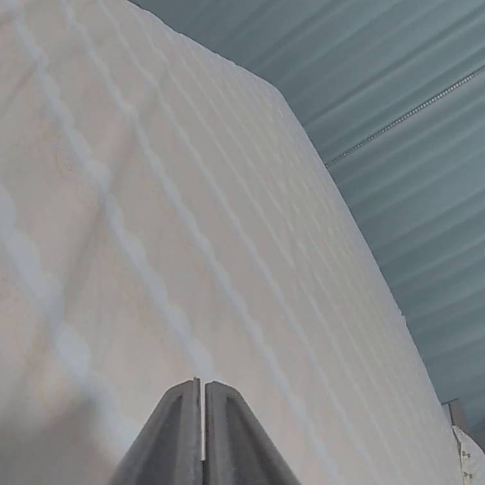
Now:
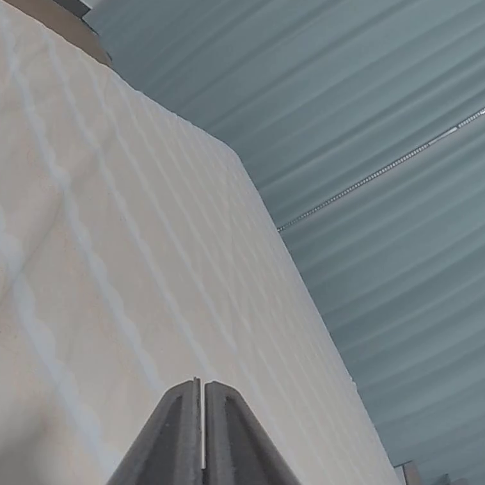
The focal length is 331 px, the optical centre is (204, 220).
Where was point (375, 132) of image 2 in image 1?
[420, 63]
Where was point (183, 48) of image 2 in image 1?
out of view
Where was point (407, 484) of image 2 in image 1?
[453, 422]
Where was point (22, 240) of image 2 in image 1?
[107, 165]
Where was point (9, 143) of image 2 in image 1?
[82, 83]
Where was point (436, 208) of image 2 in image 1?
[484, 141]
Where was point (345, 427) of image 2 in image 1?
[395, 355]
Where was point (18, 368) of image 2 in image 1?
[118, 270]
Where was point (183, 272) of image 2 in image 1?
[243, 198]
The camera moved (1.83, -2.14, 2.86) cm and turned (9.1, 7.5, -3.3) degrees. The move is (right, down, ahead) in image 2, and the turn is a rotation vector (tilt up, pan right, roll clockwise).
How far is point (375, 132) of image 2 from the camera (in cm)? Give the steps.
Same point in image 1: (420, 63)
Lens distortion: too large to triangulate
Depth ≈ 123.5 cm
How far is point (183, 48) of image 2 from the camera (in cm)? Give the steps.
Same point in image 1: out of view, so can't triangulate
Depth ≈ 153.3 cm
